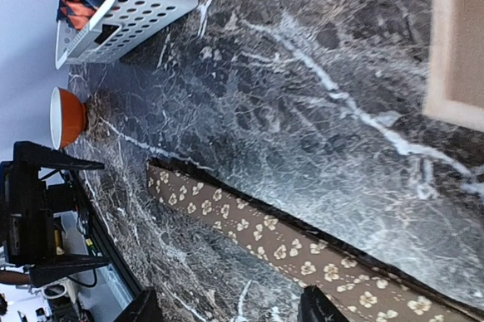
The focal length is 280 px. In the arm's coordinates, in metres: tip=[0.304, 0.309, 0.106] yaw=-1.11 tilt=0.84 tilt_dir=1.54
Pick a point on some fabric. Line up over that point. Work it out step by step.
Fabric: at (404, 310)
Going straight down, the gripper lands at: (338, 233)
Error right in the image: about 0.050 m
Error up in the image: about -0.036 m
Image right, in the arm's axes = (cos(yaw), sin(yaw)) = (cos(-1.11), sin(-1.11)) = (0.445, -0.896)
Image up, in the arm's axes = (-sin(yaw), cos(yaw)) = (0.896, 0.445)
Move = error right * image right + error up * image up = 0.050 * (0.445, -0.896) + (-0.036) * (0.896, 0.445) = (-0.010, -0.061) m
New position = tip + move = (0.304, 0.309) + (-0.010, -0.061) = (0.294, 0.248) m
Distance to move = sqrt((-0.010)^2 + (-0.061)^2) = 0.062 m
Lined up already (within 0.02 m)? 0.062 >= 0.02, so no
